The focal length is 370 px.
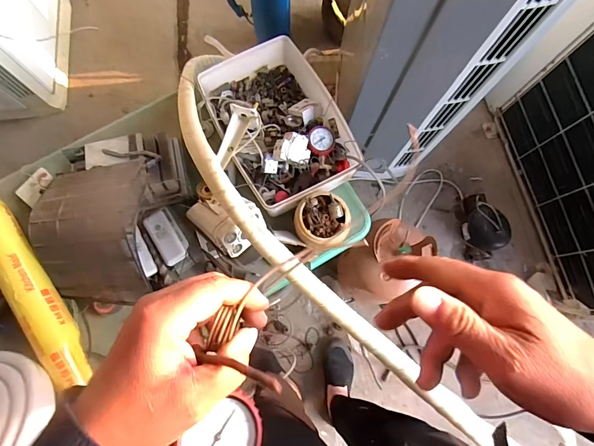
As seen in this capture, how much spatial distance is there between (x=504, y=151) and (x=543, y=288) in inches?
21.12

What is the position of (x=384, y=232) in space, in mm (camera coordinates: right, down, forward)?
(237, 27, 1024)

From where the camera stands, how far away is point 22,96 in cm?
142.2

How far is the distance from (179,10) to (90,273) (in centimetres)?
139.2

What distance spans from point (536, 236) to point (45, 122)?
2.056 m

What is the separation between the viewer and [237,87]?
95.5 cm

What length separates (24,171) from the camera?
0.881 metres

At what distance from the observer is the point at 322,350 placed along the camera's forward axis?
1311mm

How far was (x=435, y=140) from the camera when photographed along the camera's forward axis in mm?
1170

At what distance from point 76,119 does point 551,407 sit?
71.06 inches

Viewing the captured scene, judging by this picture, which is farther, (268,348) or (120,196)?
(268,348)

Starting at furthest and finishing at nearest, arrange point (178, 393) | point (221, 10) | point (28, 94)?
point (221, 10) > point (28, 94) > point (178, 393)

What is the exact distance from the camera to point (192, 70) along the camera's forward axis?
0.919 metres

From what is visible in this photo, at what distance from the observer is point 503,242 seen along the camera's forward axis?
1289 mm

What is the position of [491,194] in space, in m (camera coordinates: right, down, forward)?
(0.816, -0.120, 1.604)

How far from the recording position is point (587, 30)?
3.494 feet

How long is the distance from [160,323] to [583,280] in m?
1.477

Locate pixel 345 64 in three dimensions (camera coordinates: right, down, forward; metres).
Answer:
(0.178, -0.596, 1.401)

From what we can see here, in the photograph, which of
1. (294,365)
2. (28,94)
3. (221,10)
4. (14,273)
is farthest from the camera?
(221,10)

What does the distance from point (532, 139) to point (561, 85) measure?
211 millimetres

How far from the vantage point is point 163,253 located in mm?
843

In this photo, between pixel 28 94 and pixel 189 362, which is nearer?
pixel 189 362

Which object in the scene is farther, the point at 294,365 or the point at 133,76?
the point at 133,76
